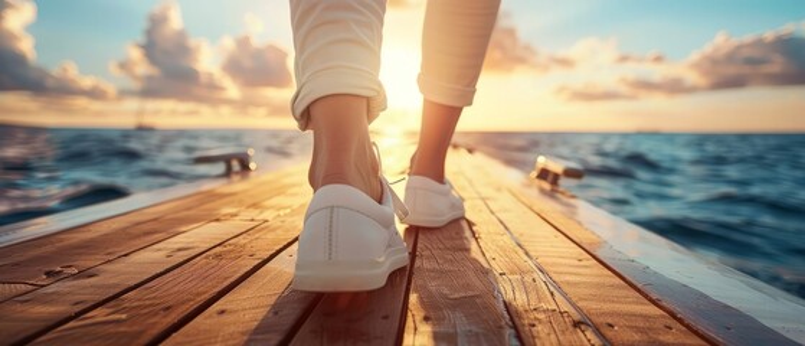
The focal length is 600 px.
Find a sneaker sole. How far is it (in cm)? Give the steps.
Location: (349, 273)
Edges: (291, 284), (406, 264)
Apparent span = sqrt((406 - 291)^2 + (284 - 264)^2) = 117 px
Actual span ≈ 10.0 cm
Depth = focal length * actual span / apparent span = 600 * 10.0 / 117 = 51.3 cm
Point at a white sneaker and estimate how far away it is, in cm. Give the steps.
Location: (349, 241)
Edges: (301, 290), (393, 196)
Apparent span = sqrt((393 - 301)^2 + (290 - 196)^2) = 132 px
Actual span ≈ 11.5 cm
Depth = focal length * actual span / apparent span = 600 * 11.5 / 132 = 52.3 cm
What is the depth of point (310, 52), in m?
0.556
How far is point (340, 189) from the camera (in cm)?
53.9
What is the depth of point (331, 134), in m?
0.550
